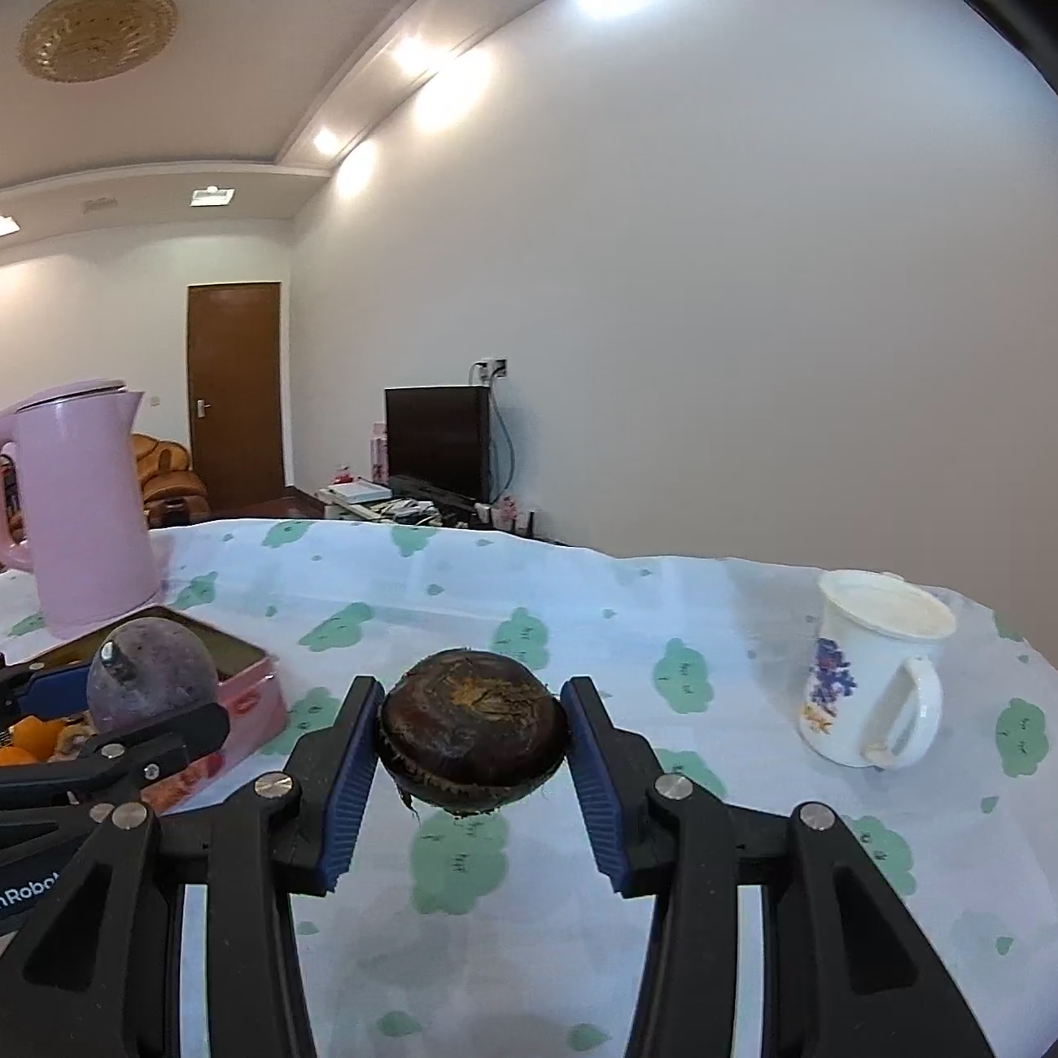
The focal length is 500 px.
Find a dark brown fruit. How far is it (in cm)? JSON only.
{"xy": [469, 729], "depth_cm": 9.9}
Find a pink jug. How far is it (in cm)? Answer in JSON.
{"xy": [85, 548], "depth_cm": 34.7}
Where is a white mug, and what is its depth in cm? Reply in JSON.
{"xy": [872, 684], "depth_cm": 19.7}
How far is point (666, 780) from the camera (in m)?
0.076
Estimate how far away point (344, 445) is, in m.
3.168
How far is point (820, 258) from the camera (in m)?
0.800
